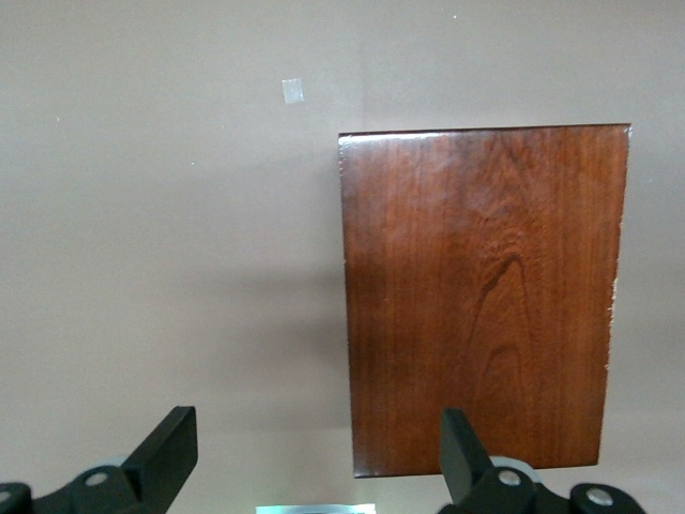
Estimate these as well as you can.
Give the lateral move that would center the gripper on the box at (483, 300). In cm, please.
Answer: right 13.9 cm
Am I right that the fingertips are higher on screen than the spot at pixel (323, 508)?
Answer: yes
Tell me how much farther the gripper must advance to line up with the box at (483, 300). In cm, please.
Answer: roughly 22.6 cm
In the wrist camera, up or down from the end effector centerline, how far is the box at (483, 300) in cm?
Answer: up 0.6 cm
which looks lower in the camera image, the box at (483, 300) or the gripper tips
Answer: the gripper tips
